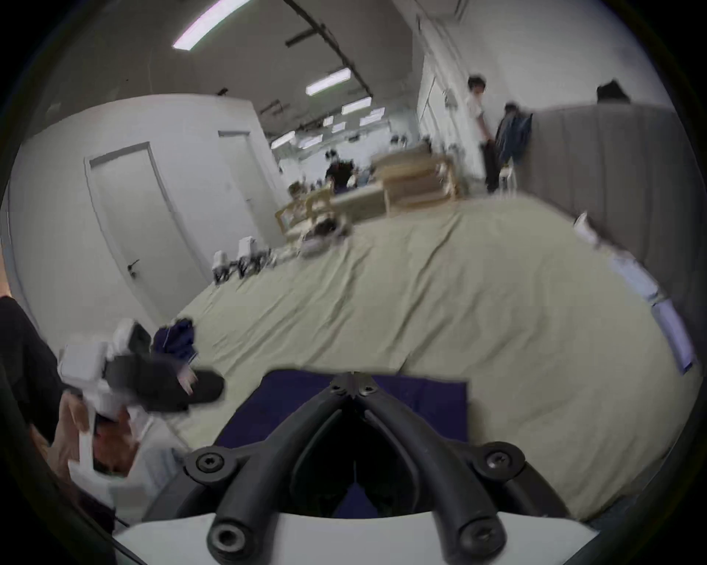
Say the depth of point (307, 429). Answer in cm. Roughly 6.0 centimeters from the viewpoint.
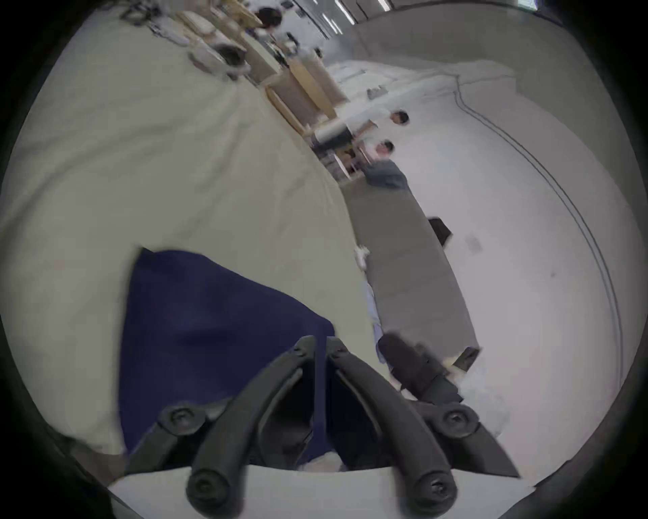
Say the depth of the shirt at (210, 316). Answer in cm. Roughly 18.8 centimeters from the viewpoint.
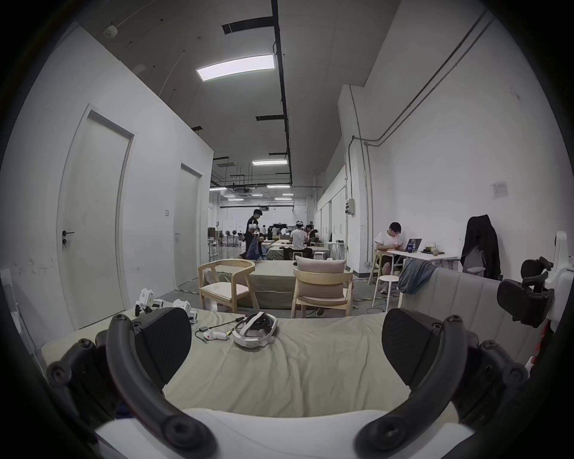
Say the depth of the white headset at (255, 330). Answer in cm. Roughly 77.8 centimeters from the viewpoint.
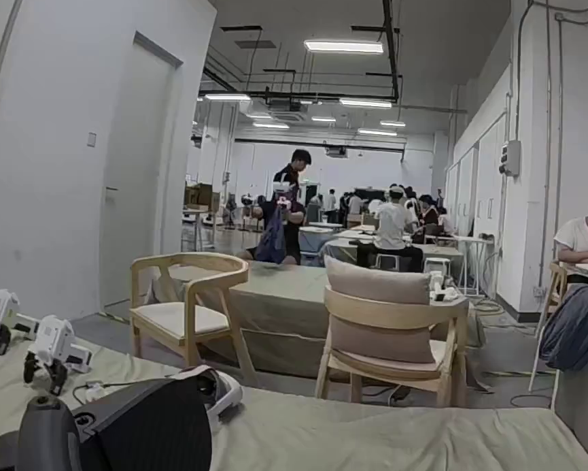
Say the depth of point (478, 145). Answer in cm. Roughly 567.7 centimeters from the viewpoint.
